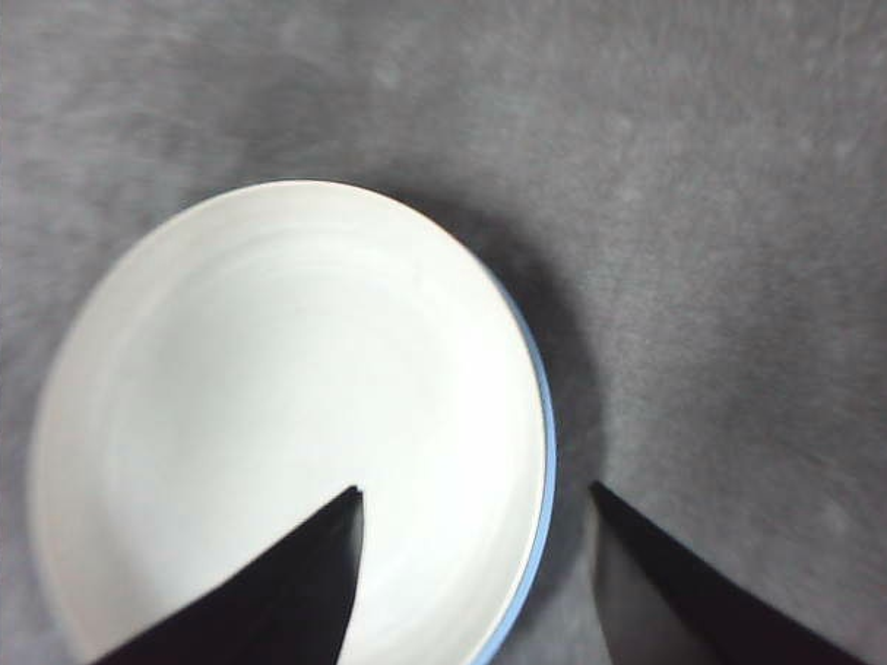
lateral correction for the white plate at x=291, y=440: left
the white plate at x=291, y=440 distance along gripper axis: 12.6 cm
